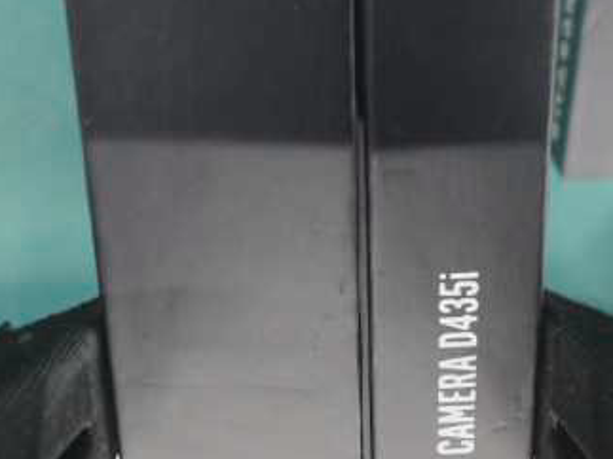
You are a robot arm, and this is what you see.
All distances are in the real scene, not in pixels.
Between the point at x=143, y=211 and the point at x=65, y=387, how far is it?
2.2 cm
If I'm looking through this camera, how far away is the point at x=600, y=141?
36.9 cm
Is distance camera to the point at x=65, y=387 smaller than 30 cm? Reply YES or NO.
YES
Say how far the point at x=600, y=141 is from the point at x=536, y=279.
23.4 cm
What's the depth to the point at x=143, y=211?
14.2 cm
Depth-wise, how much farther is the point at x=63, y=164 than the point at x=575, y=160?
7.9 cm
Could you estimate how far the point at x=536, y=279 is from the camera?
14.6 cm
